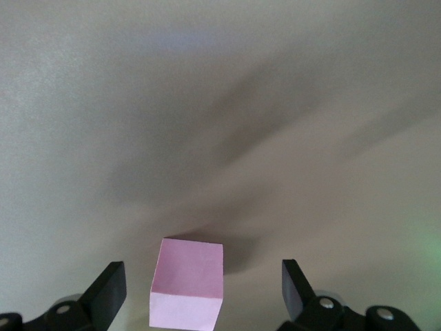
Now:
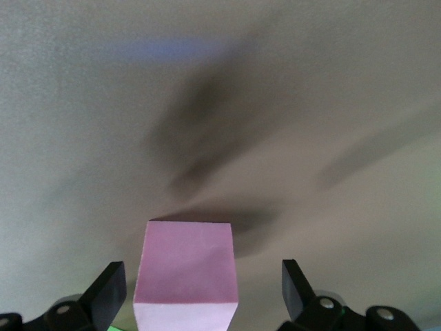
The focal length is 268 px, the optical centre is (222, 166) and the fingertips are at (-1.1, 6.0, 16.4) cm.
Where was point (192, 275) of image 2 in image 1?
[192, 277]
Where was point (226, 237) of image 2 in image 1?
[218, 254]
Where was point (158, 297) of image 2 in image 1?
[166, 289]
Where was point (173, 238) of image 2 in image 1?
[181, 251]
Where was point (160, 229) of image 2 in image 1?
[171, 245]
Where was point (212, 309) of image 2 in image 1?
[204, 304]
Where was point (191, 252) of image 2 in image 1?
[192, 262]
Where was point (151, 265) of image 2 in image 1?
[164, 268]
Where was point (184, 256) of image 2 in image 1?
[187, 264]
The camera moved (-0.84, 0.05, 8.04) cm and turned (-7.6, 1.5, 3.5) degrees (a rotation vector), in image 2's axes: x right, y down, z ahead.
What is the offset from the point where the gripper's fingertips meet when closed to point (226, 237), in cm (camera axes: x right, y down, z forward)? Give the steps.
Match in image 1: (218, 254)
Lens distortion: small
Corrected for the turn = (218, 254) rotated by (7.6, -1.5, -3.5) degrees = (215, 216)
Parallax in y = 216 - 237 = -21 px
Pixels from centre = 216 - 166 = 50 px
Depth = (focal length * move down - pixels from centre * move ahead) / parallax = (268 * 0.05 - 50 * 8.04) / (-21) = (13.4 - 402) / (-21) = -388.6 / (-21) = 18.5 cm
Right of the camera = (x - centre x) * depth / focal length = (226 - 222) * 18.5 / 268 = 0.3 cm
Down from the camera = (y - centre y) * depth / focal length = (237 - 166) * 18.5 / 268 = 4.9 cm
Offset = (right, down, depth) - fingertips = (0.3, 4.9, 18.5) - (-1.1, 6.0, 16.4) = (1.4, -1.1, 2.1) cm
Would the fingertips close on that exact spot? no
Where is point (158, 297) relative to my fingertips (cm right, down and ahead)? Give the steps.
Match in image 1: (166, 289)
Lens distortion: small
Corrected for the turn = (166, 289) rotated by (7.6, -1.5, -3.5) degrees = (168, 252)
Parallax in y = 252 - 297 = -45 px
Pixels from centre = 252 - 166 = 86 px
Depth = (focal length * move down - pixels from centre * move ahead) / parallax = (268 * 0.05 - 86 * 8.04) / (-45) = (13.4 - 691.44) / (-45) = -678.04 / (-45) = 15.1 cm
Right of the camera: about -3.7 cm
Down from the camera: about 7.5 cm
Offset = (right, down, depth) - fingertips = (-3.7, 7.5, 15.1) - (-1.1, 6.0, 16.4) = (-2.6, 1.5, -1.3) cm
Would the fingertips close on that exact spot? maybe
